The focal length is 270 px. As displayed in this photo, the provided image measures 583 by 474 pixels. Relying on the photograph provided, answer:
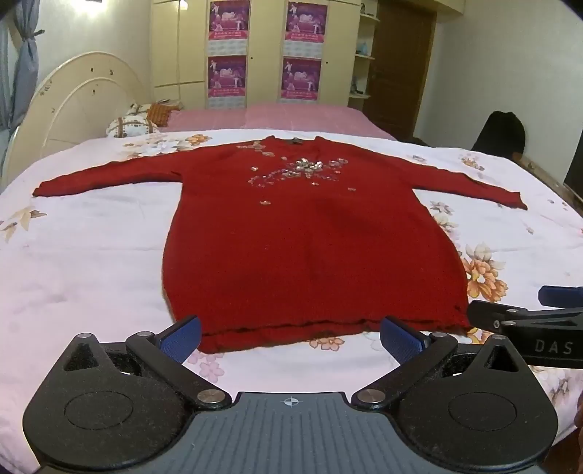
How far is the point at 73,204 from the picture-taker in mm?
385

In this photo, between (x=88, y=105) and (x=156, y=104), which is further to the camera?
(x=156, y=104)

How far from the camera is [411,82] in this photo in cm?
277.4

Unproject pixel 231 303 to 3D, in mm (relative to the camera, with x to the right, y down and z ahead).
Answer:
(-63, 48, 269)

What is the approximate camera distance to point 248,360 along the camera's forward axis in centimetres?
23.1

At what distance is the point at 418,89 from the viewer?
2.846 meters

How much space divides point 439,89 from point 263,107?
2402mm

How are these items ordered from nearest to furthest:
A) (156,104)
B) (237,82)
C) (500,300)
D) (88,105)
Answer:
1. (500,300)
2. (88,105)
3. (156,104)
4. (237,82)

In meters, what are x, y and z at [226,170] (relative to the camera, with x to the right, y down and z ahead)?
(-0.129, -0.160, 0.493)

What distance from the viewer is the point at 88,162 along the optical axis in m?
0.519

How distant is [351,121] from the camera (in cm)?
170.7

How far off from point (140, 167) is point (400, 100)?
349.5cm

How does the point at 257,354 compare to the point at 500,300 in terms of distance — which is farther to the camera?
the point at 500,300

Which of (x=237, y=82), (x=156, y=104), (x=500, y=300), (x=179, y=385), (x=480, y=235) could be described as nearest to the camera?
(x=179, y=385)

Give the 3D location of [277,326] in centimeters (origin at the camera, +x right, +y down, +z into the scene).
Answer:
(-1.6, 6.7, 25.6)

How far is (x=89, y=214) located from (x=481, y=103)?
3.213m

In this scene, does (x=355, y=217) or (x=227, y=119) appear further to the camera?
(x=227, y=119)

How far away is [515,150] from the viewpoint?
1658 mm

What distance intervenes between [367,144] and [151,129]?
125.6 centimetres

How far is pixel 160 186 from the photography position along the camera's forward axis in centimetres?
44.7

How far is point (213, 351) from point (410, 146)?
78.2cm

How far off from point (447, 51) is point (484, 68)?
0.694 meters

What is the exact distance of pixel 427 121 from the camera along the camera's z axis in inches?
119.93
